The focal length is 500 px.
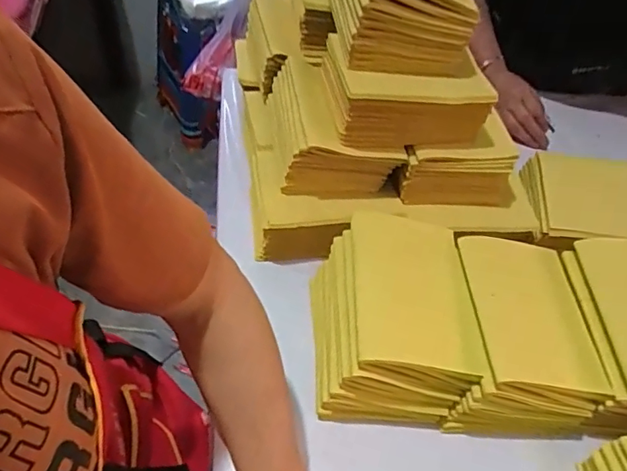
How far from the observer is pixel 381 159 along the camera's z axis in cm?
54.4

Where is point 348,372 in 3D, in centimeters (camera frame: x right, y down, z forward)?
(3.0, 11.5, 41.8)

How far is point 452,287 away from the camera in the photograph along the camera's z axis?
0.479 metres

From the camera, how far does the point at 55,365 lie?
9.09 inches

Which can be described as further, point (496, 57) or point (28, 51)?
point (496, 57)

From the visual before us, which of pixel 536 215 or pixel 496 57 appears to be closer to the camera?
pixel 536 215

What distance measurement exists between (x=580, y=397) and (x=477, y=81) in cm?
32.4

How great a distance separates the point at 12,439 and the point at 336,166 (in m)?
0.406

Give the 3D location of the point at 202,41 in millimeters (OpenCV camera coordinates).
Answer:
(-362, -630, 1626)

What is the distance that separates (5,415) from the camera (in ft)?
0.649

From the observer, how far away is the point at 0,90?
189 millimetres

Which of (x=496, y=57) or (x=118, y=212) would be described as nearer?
(x=118, y=212)

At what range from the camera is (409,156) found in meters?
0.548

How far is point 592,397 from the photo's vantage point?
44.4 cm

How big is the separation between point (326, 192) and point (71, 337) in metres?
0.366

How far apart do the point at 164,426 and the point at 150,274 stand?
419 millimetres

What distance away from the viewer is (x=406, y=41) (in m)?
0.489

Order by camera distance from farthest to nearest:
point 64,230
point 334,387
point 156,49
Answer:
1. point 156,49
2. point 334,387
3. point 64,230

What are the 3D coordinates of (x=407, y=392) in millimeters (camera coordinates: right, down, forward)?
(84, 140, 447)

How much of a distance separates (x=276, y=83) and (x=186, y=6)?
47.71 inches

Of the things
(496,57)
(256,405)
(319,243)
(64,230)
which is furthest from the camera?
(496,57)

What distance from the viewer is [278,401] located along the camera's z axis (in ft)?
1.190

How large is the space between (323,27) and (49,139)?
0.468 meters
